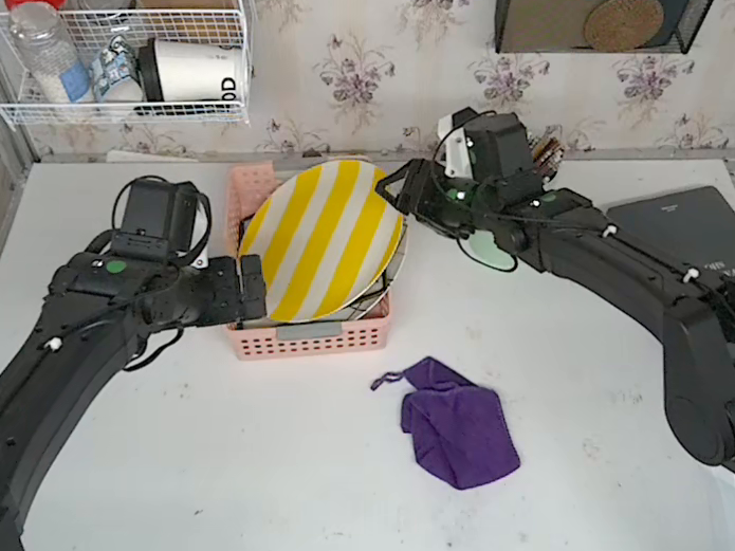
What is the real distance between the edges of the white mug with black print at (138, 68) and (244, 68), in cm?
12.7
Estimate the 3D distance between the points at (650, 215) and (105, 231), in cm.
77.3
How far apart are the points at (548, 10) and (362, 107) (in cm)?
34.8
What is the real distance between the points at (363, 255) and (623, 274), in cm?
41.2
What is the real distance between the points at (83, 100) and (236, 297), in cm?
37.5
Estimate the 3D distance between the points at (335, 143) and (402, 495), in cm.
58.2
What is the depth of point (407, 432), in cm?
92.3
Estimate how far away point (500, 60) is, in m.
1.156
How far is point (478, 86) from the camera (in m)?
1.185
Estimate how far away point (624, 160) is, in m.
1.241
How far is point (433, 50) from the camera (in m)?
1.137
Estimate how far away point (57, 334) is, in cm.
54.1
